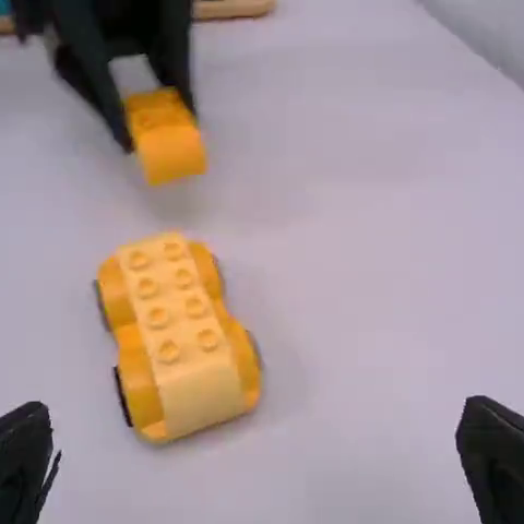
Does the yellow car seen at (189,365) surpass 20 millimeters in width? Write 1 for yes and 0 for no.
1
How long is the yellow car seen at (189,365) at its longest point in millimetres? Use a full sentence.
The estimate for the length of the yellow car seen at (189,365) is 89 millimeters.
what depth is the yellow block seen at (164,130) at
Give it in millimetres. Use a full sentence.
The camera depth at the yellow block seen at (164,130) is 210 millimeters.
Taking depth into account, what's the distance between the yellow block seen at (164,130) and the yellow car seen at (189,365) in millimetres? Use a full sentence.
The straight-line distance between the yellow block seen at (164,130) and the yellow car seen at (189,365) is 115 millimeters.
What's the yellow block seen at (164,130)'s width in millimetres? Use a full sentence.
The yellow block seen at (164,130) measures 32 millimeters across.
